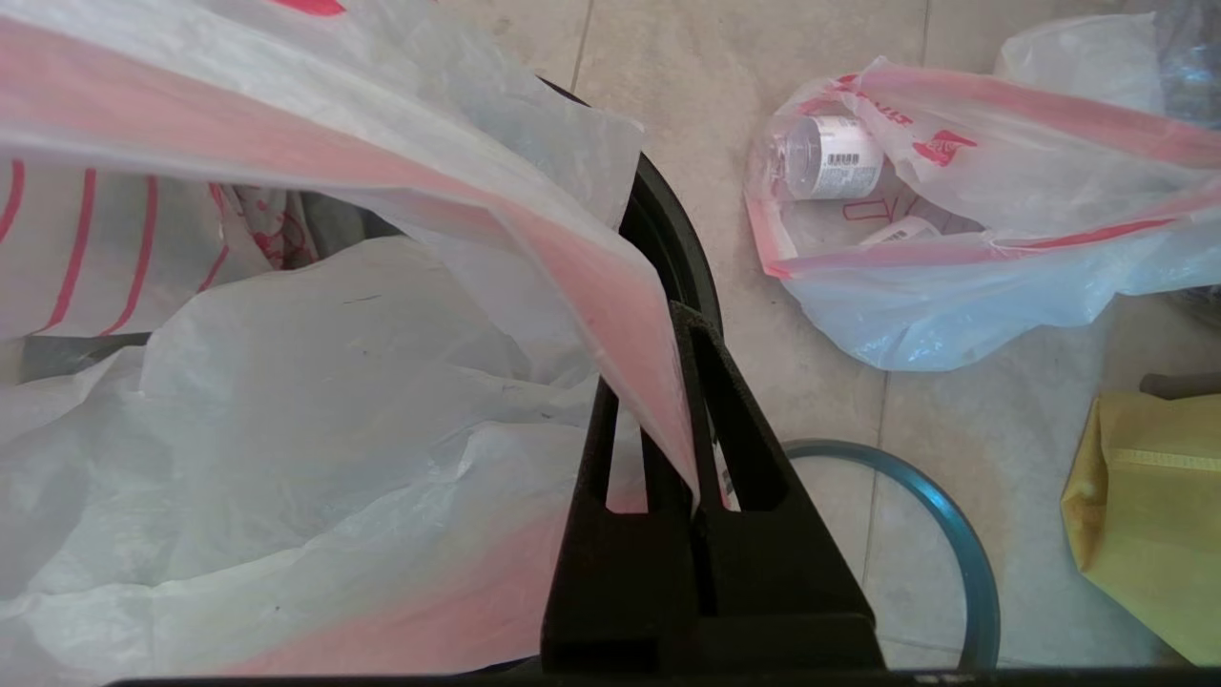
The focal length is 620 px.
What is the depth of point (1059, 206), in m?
0.337
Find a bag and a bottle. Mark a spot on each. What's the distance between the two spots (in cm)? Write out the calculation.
Bag: pixel (1083, 177), depth ≈ 33.6 cm
Bottle: pixel (833, 156), depth ≈ 45.2 cm
Difference in the image plane ≈ 10.8 cm
Depth difference = 45.2 - 33.6 = 11.6 cm
Distance = sqrt(difference in the image plane^2 + depth difference^2) = sqrt(10.8^2 + 11.6^2) = 15.8 cm
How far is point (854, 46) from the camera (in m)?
0.524
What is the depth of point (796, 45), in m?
0.523
